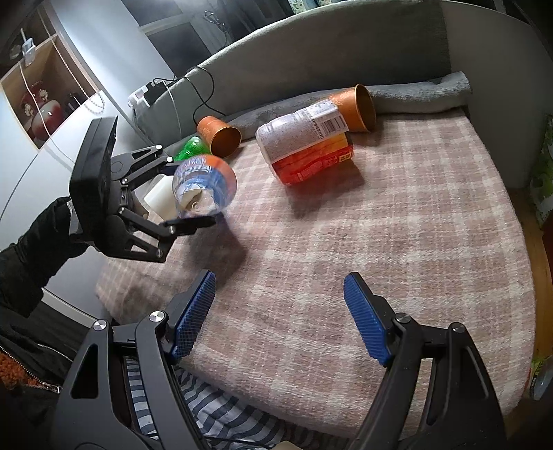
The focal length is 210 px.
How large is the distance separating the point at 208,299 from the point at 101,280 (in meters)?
0.528

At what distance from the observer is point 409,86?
0.742 ft

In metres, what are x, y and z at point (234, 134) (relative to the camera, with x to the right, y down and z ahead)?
(-0.088, -0.173, 0.406)

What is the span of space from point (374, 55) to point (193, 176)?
337 mm

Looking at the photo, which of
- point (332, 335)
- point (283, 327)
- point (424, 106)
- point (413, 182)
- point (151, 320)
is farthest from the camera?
point (424, 106)

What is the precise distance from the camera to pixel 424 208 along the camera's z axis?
168mm

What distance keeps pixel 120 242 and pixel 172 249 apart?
5.90 inches

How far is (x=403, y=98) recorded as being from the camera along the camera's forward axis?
0.234 meters

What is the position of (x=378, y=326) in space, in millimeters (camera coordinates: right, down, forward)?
(40, 42, 69)

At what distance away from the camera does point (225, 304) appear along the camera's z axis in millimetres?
206

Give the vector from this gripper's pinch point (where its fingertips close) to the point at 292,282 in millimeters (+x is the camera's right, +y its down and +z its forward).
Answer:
(13, 22, 60)

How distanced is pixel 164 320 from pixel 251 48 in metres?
0.425

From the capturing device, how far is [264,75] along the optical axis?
1.138 feet

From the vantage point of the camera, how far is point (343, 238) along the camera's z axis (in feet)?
0.633

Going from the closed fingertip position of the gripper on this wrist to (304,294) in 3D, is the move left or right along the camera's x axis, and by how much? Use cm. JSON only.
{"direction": "right", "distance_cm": 2.2}

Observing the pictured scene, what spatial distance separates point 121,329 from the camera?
2.45 inches

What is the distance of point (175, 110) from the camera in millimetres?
479

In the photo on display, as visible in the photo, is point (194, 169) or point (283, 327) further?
point (194, 169)

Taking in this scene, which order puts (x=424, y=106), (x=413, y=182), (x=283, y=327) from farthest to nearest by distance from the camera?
(x=424, y=106) → (x=413, y=182) → (x=283, y=327)

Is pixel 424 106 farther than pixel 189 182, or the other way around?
pixel 424 106

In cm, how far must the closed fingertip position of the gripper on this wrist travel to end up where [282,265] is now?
7.8

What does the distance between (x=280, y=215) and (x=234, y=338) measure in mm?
147

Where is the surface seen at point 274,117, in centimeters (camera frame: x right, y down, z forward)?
(-0.5, -19.0, 37.1)

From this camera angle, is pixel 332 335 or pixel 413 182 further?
pixel 413 182

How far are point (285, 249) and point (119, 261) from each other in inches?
16.76

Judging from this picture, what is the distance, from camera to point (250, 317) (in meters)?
0.185

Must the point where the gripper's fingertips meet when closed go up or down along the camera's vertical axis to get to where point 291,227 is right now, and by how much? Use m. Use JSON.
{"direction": "up", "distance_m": 0.027}
